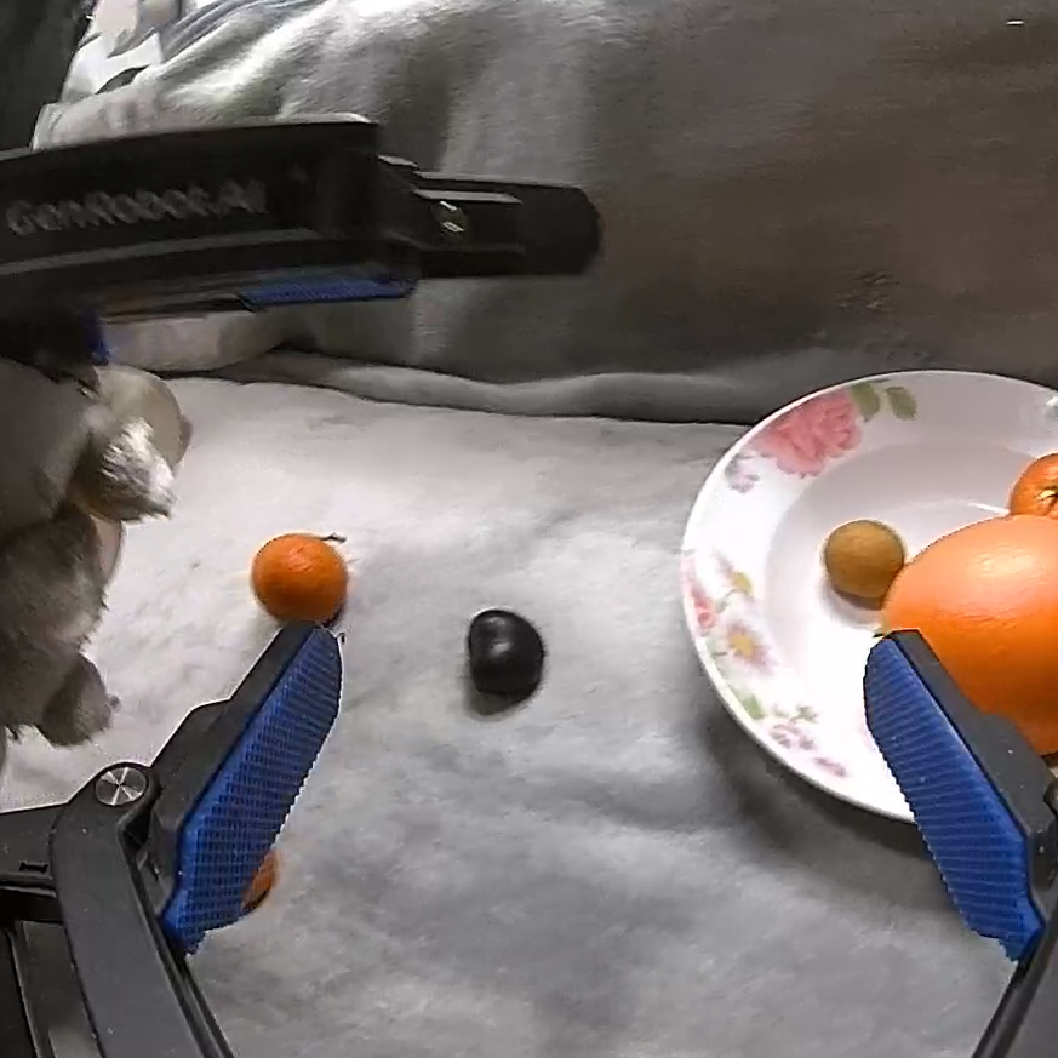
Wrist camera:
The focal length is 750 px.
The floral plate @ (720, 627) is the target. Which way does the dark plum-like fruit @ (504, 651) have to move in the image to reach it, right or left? right
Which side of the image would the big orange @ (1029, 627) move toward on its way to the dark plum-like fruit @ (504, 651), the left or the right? left
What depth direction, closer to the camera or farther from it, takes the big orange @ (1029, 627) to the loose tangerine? farther
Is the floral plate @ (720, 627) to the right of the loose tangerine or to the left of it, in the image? right
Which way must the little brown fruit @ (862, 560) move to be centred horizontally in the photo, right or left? left
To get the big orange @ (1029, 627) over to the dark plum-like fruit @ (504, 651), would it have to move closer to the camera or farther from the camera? farther
